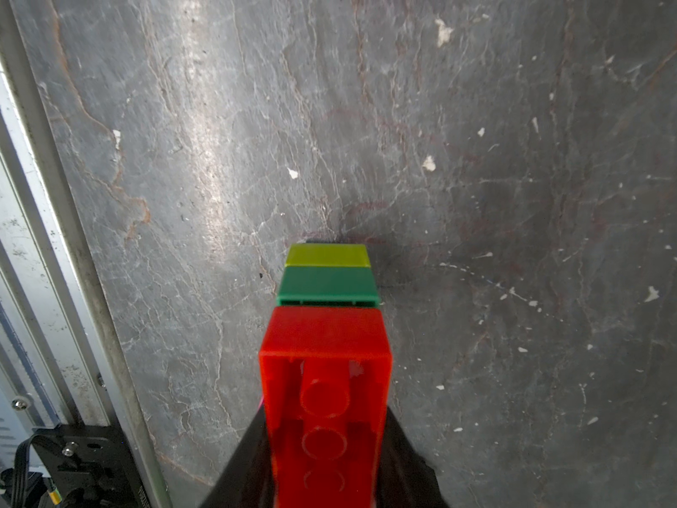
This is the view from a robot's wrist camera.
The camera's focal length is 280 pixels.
Where along the depth axis is the spot at x=221, y=61, counting from the camera? Use a full sentence.
From where the picture was taken, the spot at x=221, y=61 is about 5.2 inches away.

Where along the depth axis is the spot at x=664, y=210, counting from the camera? Use a full sentence.
From where the picture was taken, the spot at x=664, y=210 is about 6.5 inches away.

Where along the depth axis is the spot at x=178, y=81, counting from the camera? Use a full sentence.
From where the picture was taken, the spot at x=178, y=81 is about 5.3 inches away.

